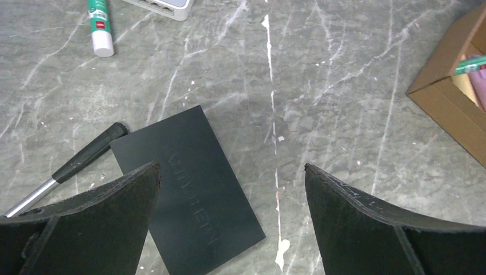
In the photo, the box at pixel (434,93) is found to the right of the gripper.
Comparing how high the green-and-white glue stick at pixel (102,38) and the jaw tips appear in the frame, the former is higher.
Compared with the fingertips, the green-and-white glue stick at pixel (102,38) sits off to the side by 0.150 m to the left.
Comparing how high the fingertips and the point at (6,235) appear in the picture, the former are higher.
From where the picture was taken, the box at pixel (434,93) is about 0.334 m away.
